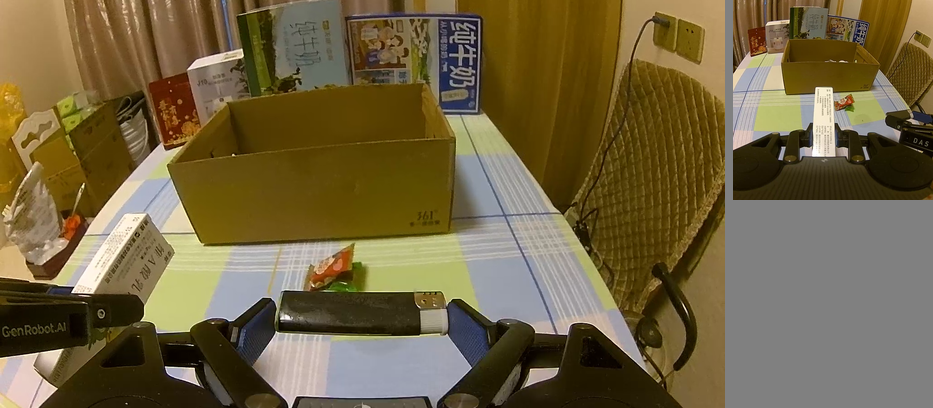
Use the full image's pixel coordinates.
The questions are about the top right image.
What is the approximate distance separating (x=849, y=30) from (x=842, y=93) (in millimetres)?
458

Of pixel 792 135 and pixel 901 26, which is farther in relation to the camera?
pixel 901 26

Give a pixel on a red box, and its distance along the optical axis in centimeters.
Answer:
(757, 40), 48.0 centimeters

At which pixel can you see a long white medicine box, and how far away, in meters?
[823, 113], 0.142 meters

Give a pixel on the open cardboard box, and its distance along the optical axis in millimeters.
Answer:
[827, 80], 377 millimeters

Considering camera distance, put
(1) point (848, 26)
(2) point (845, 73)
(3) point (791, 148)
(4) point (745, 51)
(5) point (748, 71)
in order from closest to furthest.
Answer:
(3) point (791, 148) < (2) point (845, 73) < (5) point (748, 71) < (1) point (848, 26) < (4) point (745, 51)

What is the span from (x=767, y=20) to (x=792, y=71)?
1311mm

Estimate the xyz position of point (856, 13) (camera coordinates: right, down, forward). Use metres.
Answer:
(0.186, -0.637, 0.665)

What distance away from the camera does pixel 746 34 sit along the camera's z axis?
3.348ft

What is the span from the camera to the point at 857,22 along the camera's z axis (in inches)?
23.04

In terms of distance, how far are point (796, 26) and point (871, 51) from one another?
0.666 metres

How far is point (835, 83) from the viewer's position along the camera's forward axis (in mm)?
397

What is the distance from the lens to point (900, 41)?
86.6cm

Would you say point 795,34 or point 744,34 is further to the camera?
point 744,34

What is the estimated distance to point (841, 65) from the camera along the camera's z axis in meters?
0.342

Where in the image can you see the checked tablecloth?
(765, 110)

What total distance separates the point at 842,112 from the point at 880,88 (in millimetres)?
247

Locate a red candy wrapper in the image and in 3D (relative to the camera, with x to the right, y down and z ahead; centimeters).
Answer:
(843, 103), at (3.5, 1.3, 36.9)

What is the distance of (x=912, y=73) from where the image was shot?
0.760m

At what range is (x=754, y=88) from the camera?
0.373 m

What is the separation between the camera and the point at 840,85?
0.410m

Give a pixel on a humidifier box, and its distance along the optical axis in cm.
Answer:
[776,36], 50.4 cm

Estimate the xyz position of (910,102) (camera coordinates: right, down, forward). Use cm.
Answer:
(64.6, 2.7, 79.6)
